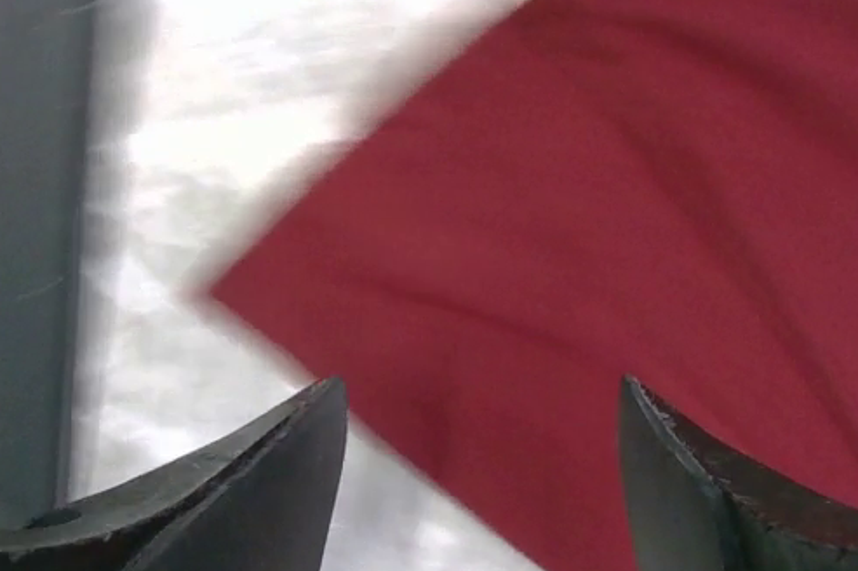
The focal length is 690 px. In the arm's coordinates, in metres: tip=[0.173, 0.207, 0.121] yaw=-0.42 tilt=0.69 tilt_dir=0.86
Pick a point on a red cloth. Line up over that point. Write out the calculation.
Red cloth: at (691, 176)
Spot straight below the gripper: (426, 301)
Gap right in the picture ≈ 0.101 m
Gap up in the picture ≈ 0.044 m
Picture right, in the arm's axes = (cos(yaw), sin(yaw)) = (cos(-0.42), sin(-0.42)) = (0.913, -0.408)
Picture up, in the arm's axes = (-sin(yaw), cos(yaw)) = (0.408, 0.913)
Move = gap right × picture right + gap up × picture up = 0.101 × (0.913, -0.408) + 0.044 × (0.408, 0.913) = (0.110, -0.001) m
New position = tip + move = (0.173, 0.207) + (0.110, -0.001) = (0.283, 0.206) m
Length of the move = √(0.110² + (-0.001)²) = 0.110 m
Lined up already (within 0.02 m)? 0.110 ≥ 0.02, so no
